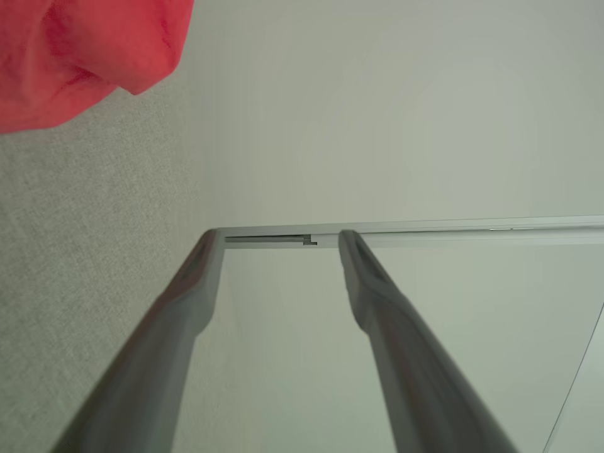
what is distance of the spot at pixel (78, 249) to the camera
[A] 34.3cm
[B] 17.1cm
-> B
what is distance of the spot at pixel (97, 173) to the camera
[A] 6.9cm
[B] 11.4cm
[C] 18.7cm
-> C
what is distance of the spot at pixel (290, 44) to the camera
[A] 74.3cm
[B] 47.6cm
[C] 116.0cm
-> B
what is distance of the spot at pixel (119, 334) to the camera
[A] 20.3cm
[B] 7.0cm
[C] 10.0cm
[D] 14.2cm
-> A
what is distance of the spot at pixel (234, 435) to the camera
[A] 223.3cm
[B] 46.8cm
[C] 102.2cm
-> B
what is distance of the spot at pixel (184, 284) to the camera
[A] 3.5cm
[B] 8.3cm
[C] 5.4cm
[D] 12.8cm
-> B
